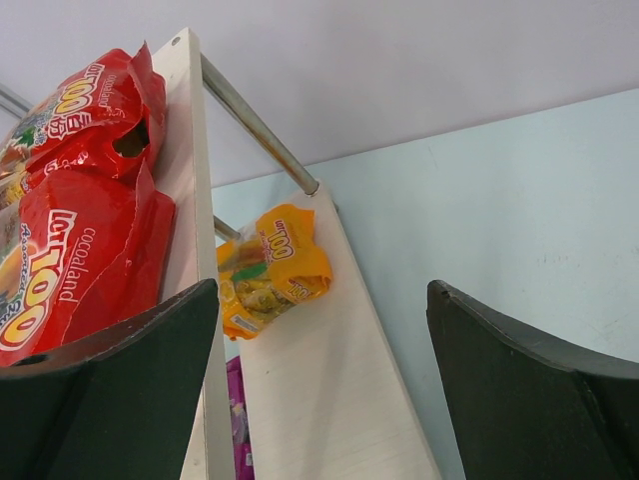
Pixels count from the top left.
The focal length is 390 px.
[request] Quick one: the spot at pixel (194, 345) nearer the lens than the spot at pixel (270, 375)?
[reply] yes
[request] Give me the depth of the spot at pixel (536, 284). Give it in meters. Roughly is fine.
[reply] 0.45
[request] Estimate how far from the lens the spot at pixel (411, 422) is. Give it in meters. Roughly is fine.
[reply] 0.39
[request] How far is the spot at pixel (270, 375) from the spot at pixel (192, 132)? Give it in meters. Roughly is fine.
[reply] 0.33
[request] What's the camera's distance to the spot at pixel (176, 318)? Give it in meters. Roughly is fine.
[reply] 0.11
